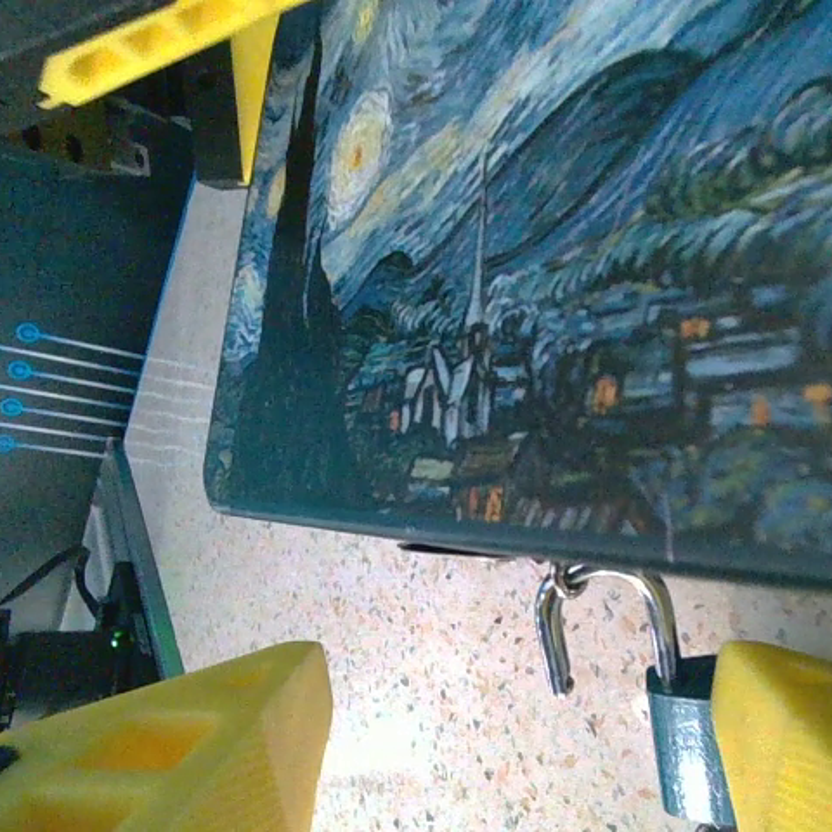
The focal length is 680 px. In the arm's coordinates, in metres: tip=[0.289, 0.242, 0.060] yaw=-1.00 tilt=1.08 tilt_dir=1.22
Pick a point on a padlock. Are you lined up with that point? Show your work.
Padlock: at (687, 763)
Where the gripper would land if lowered straight down: (650, 669)
Error right in the image ≈ 0.006 m
Error up in the image ≈ -0.013 m
Image right, in the arm's axes = (cos(yaw), sin(yaw)) = (cos(-1.00), sin(-1.00)) = (0.540, -0.841)
Image up, in the arm's axes = (-sin(yaw), cos(yaw)) = (0.841, 0.540)
Move = error right * image right + error up * image up = 0.006 * (0.540, -0.841) + (-0.013) * (0.841, 0.540) = (-0.008, -0.012) m
Target = tip + move = (0.289, 0.242) + (-0.008, -0.012) = (0.281, 0.230) m
Distance to move = sqrt((-0.008)^2 + (-0.012)^2) = 0.014 m
Lined up (within 0.02 m)? 0.014 < 0.02, so yes
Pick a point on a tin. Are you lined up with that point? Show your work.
Tin: at (680, 260)
Where the gripper would land if lowered straight down: (650, 669)
Error right in the image ≈ 0.046 m
Error up in the image ≈ 0.035 m
Image right, in the arm's axes = (cos(yaw), sin(yaw)) = (cos(-1.00), sin(-1.00)) = (0.540, -0.841)
Image up, in the arm's axes = (-sin(yaw), cos(yaw)) = (0.841, 0.540)
Move = error right * image right + error up * image up = 0.046 * (0.540, -0.841) + 0.035 * (0.841, 0.540) = (0.054, -0.020) m
Target = tip + move = (0.289, 0.242) + (0.054, -0.020) = (0.343, 0.222) m
Distance to move = sqrt(0.054^2 + (-0.020)^2) = 0.058 m
Lined up (within 0.02 m)? 0.058 >= 0.02, so no
